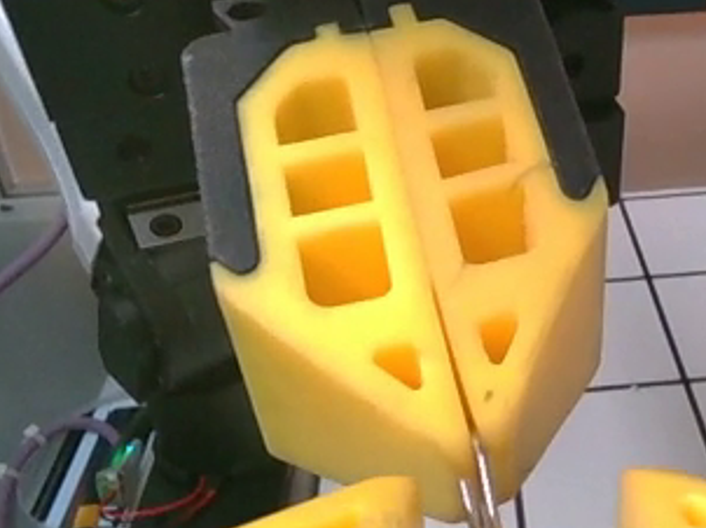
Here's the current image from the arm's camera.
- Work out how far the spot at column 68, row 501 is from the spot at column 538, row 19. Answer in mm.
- They're about 435 millimeters apart.
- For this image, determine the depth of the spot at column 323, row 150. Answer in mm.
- Its depth is about 121 millimeters.
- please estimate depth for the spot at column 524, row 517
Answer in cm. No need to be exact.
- It's about 44 centimeters away.
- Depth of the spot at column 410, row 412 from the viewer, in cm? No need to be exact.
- 11 centimeters.
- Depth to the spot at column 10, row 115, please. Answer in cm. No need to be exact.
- Close to 75 centimeters.
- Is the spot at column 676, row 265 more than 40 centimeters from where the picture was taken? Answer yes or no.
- yes
